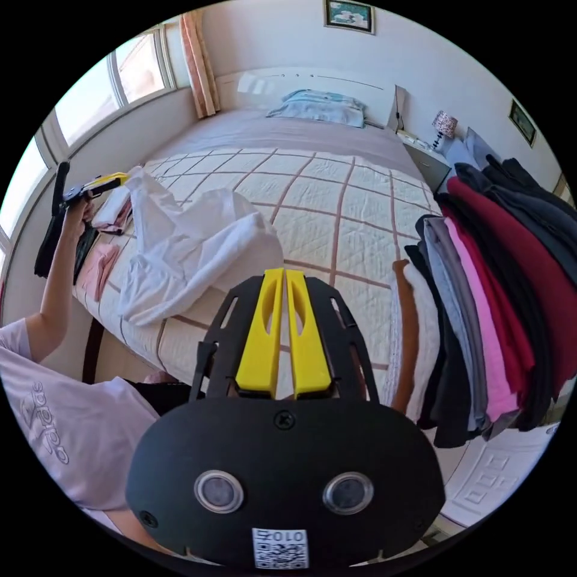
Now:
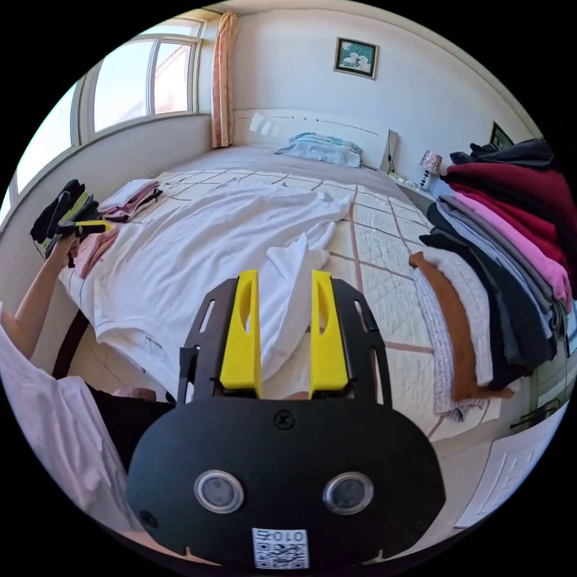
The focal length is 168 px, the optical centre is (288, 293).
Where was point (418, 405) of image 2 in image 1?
hidden
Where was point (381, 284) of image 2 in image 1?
[355, 296]
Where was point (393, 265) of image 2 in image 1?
[373, 273]
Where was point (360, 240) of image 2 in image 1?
[342, 242]
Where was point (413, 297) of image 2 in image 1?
[385, 309]
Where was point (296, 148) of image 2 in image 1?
[289, 109]
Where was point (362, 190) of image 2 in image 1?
[360, 162]
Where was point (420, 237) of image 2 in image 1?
[405, 247]
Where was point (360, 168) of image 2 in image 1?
[363, 128]
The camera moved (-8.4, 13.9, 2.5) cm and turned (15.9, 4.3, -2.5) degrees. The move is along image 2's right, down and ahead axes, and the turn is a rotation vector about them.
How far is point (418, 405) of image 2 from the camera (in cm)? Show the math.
In image 1: hidden, so can't triangulate
Depth ≈ 18.6 cm
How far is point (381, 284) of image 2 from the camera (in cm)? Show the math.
In image 1: (355, 296)
Lens distortion: too large to triangulate
Depth ≈ 33.2 cm
